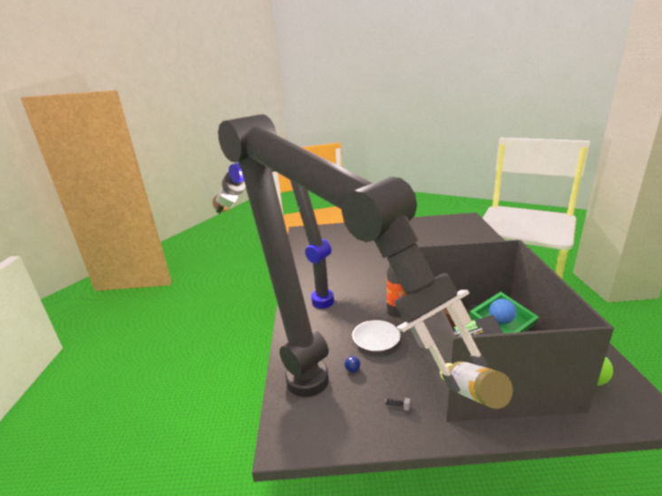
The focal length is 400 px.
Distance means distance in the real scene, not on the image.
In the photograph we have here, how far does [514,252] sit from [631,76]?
1.466 metres

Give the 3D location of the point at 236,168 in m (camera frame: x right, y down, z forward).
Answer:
(-0.275, -0.229, 1.163)

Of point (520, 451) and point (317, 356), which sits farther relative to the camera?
point (317, 356)

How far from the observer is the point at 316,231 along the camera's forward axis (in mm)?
1170

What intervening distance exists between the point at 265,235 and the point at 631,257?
209.5cm

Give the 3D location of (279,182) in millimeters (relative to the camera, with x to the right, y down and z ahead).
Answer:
(-304, -384, 2342)

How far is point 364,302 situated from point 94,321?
1.868m

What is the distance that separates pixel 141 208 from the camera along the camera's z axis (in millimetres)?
2453

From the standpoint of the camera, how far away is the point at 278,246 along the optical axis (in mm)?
828

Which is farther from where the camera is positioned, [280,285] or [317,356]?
[317,356]

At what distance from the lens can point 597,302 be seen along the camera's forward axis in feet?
7.215

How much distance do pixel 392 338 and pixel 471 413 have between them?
0.298 metres

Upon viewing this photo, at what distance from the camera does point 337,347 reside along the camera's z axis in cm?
108.3

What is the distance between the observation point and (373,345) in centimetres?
107.7

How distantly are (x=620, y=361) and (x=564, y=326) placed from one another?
21.2 centimetres

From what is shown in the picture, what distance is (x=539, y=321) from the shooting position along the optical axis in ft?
3.322

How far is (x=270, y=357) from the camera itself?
106.6 centimetres

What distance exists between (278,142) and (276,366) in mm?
589

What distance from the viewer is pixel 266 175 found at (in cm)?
79.1

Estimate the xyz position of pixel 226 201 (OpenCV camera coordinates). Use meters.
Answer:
(-0.339, -0.149, 1.299)
